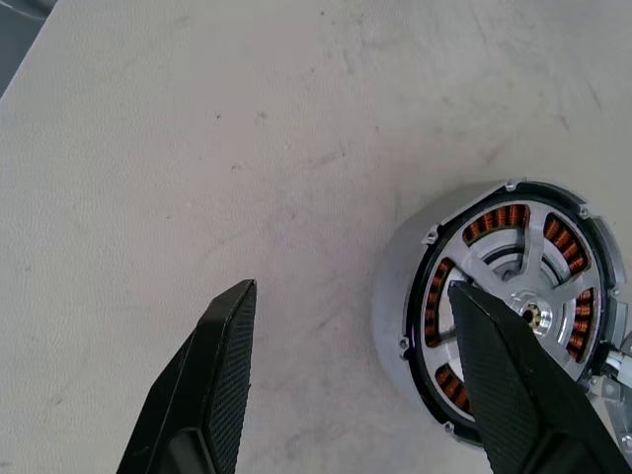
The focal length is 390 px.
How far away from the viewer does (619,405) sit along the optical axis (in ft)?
0.413

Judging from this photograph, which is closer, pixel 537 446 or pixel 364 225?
pixel 537 446

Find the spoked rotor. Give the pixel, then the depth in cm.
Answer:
(522,297), 12.4 cm

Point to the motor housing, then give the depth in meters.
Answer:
(400,297), 0.116 meters

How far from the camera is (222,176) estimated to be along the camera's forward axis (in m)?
0.117

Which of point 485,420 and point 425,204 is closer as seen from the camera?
point 485,420

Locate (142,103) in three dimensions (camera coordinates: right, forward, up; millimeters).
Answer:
(-48, 112, 38)

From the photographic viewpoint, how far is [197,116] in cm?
11.6

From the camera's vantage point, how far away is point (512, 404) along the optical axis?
2.75 inches

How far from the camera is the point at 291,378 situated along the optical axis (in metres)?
0.119

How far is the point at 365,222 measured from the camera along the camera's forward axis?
0.128m

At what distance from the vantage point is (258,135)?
0.121 m

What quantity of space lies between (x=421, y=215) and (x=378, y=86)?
47 millimetres

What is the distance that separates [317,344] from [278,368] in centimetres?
1.4

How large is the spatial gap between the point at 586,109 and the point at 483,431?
5.72 inches

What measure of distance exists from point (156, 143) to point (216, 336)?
0.064m

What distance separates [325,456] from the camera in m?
0.121

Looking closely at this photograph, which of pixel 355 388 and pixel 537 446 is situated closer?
pixel 537 446

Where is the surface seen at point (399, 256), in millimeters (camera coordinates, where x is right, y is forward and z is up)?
(28, 122, -6)
